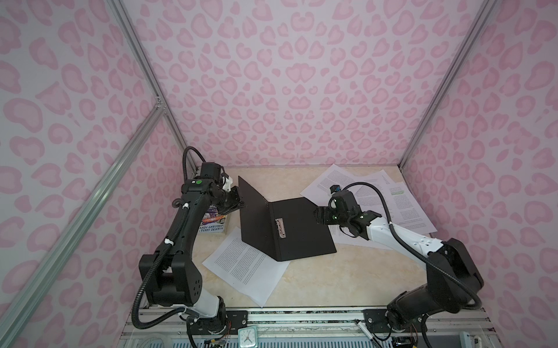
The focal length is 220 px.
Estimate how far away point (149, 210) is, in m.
0.90
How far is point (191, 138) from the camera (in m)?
1.12
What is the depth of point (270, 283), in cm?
83.5
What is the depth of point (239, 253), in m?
0.91
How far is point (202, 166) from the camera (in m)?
0.66
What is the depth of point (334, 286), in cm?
82.7
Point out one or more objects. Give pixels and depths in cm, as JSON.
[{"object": "aluminium diagonal frame bar", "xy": [86, 205], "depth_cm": 59.5}, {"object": "white sheet green header", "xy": [410, 214], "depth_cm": 103.0}]
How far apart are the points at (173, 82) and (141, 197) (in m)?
0.49
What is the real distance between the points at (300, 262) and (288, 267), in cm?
5.2
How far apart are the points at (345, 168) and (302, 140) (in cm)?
30.1
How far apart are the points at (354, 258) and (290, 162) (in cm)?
62.1
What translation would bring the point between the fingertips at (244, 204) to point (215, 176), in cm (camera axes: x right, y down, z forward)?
-6.0, -10.3, -15.4
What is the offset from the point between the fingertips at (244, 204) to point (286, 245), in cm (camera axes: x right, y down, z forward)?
16.0, 18.0, 8.8
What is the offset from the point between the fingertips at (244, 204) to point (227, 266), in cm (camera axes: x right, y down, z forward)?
-7.5, 25.3, 4.3
